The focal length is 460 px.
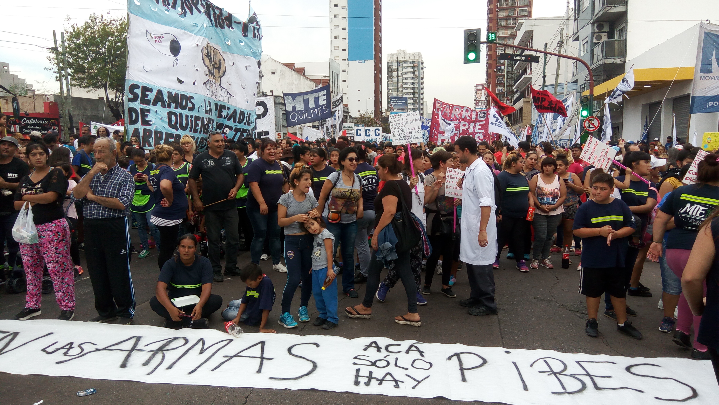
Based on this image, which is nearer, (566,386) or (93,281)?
(566,386)

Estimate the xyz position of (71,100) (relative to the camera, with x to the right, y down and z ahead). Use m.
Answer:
(-19.82, -7.04, 31.39)

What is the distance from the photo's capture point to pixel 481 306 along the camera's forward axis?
210 inches

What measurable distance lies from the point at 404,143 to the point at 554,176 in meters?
2.53

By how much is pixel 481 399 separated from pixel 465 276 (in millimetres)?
3700

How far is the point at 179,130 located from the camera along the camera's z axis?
7.97 meters

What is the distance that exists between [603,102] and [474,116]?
37.8 feet

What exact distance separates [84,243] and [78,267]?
0.60 meters

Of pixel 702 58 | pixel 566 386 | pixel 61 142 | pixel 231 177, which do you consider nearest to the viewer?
pixel 566 386

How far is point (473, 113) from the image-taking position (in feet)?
53.3

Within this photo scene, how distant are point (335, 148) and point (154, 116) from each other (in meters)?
2.99

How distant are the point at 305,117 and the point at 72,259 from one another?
892 centimetres

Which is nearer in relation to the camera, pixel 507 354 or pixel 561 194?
pixel 507 354

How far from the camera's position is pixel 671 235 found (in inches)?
167

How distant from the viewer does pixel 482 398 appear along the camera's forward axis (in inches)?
136

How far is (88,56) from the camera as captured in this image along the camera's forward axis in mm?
31297

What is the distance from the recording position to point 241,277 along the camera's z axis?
15.2ft

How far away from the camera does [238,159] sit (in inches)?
289

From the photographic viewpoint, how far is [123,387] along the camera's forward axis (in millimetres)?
3633

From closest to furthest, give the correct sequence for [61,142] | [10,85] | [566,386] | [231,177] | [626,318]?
[566,386] → [626,318] → [231,177] → [61,142] → [10,85]

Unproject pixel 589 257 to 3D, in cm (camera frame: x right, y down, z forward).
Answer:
(234, 56, 463)

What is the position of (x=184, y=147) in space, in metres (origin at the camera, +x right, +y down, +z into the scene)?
(-2.78, -0.88, 7.27)

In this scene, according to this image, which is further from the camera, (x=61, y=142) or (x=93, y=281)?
(x=61, y=142)
